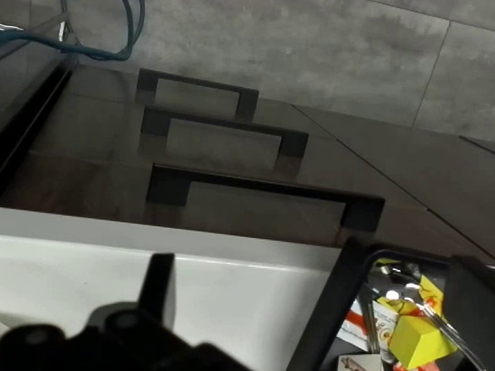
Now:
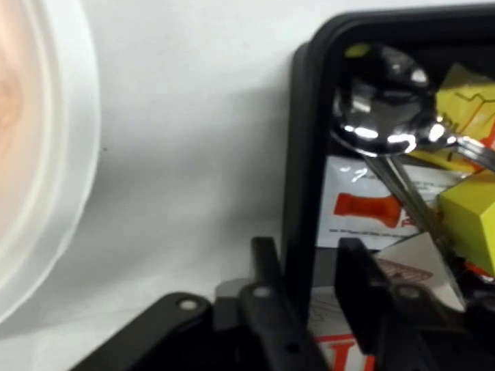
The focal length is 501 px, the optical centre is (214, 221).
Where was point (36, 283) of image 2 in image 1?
out of view
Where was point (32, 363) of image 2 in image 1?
out of view
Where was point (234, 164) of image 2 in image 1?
out of view
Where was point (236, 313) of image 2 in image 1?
on the gripper
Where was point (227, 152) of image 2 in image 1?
out of view
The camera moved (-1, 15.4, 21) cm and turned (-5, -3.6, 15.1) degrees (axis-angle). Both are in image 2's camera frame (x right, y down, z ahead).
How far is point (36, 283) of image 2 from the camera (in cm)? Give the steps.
In image 1: out of view, so can't triangulate
Depth by eye ≈ 13.0 cm
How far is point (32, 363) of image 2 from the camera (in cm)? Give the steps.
In image 1: out of view, so can't triangulate
Depth by eye ≈ 20.6 cm
